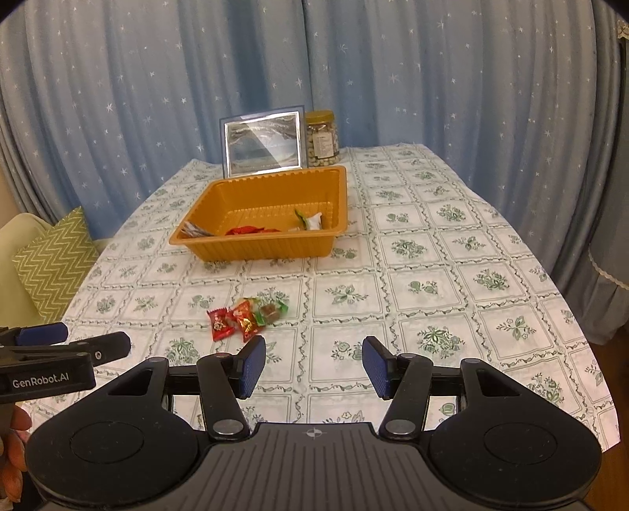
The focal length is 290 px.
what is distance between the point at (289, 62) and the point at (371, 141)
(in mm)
Just about 363 millimeters.
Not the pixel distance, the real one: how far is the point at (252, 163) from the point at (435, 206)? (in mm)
It's about 435 millimeters.
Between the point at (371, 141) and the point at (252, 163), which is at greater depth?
Looks like the point at (371, 141).
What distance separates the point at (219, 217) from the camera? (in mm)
Depth: 546 millimeters.
